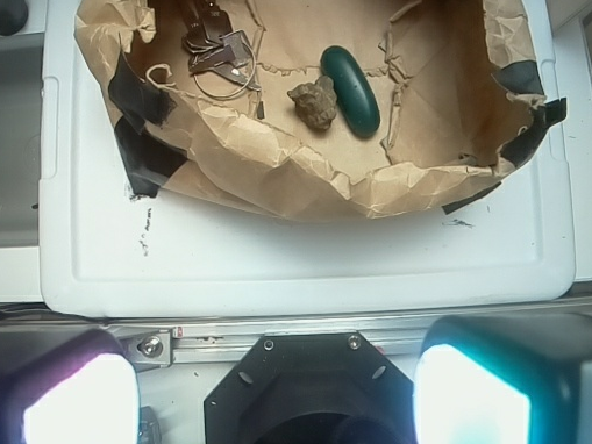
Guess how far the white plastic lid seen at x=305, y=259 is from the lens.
28.8 centimeters
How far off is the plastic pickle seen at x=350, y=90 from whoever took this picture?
27.5 centimeters
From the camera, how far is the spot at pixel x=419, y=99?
29.6 centimeters
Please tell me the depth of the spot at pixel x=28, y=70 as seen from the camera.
28.9 centimeters
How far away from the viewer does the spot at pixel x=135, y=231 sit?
27.9 centimeters
